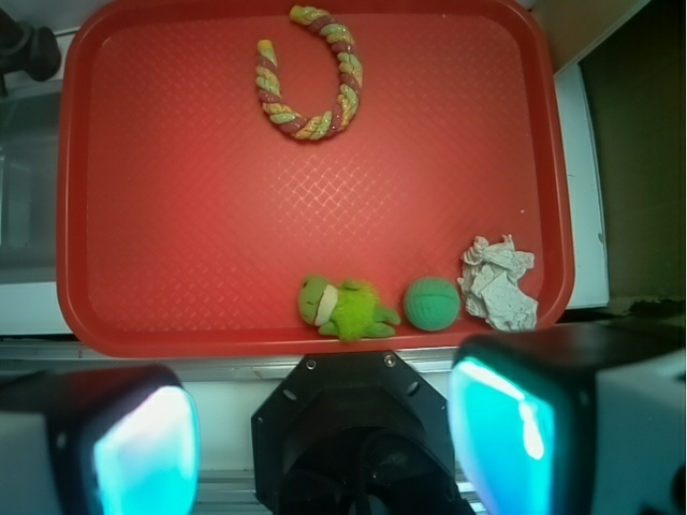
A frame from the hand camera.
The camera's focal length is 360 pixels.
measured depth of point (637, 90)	25.2 cm
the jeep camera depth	no jeep in this image
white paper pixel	(497, 281)
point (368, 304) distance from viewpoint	25.4 cm
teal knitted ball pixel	(430, 302)
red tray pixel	(172, 215)
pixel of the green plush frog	(344, 309)
